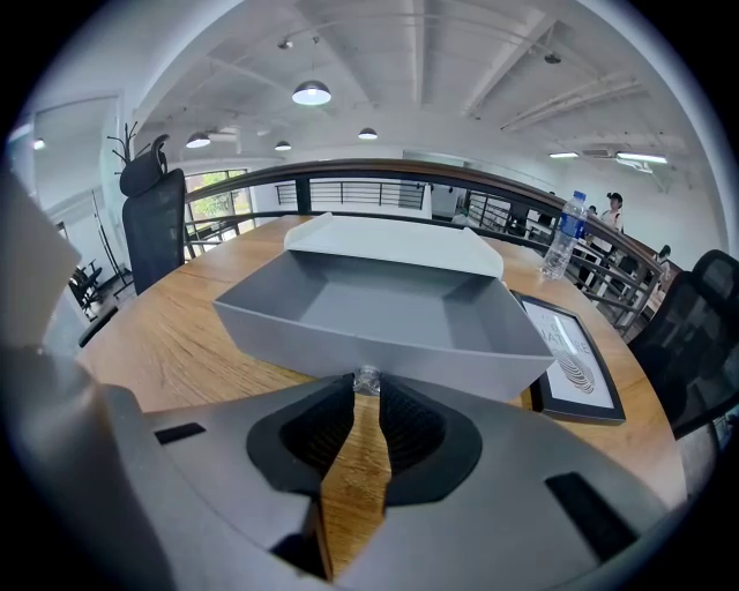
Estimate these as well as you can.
[request] depth of point column 236, row 380
In inches, please.
[reply] roughly 4.8 inches
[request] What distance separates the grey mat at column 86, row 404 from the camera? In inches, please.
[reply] No grey mat in view, so I can't say.
[request] What's the camera depth reading for point column 509, row 380? In inches, please.
[reply] roughly 4.0 inches
[request] How far does the camera sit from the grey drawer at column 381, row 309? In inches, please.
[reply] roughly 7.3 inches
